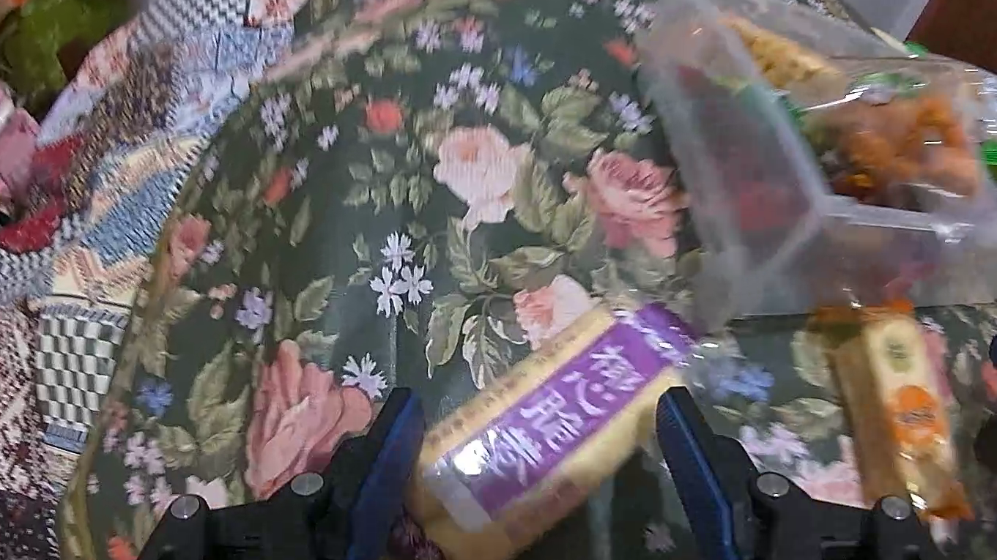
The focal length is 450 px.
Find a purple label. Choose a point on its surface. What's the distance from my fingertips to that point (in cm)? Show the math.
Where the fingertips would meet: at (542, 397), depth ≈ 13.1 cm
Purple label: at (527, 442), depth ≈ 11.7 cm
Ahead = object depth − fingertip depth = 11.7 − 13.1 = -1.4 cm
Right of the fingertips ≈ -0.4 cm
Down from the fingertips ≈ 0.9 cm
Distance = √(ahead² + right² + down²) = √((-1.4)² + (-0.4)² + 0.9²) = 1.7 cm
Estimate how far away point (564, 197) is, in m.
0.182
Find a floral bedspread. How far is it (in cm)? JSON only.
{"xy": [450, 168], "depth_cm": 17.0}
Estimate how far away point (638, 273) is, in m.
0.175
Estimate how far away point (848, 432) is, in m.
0.134
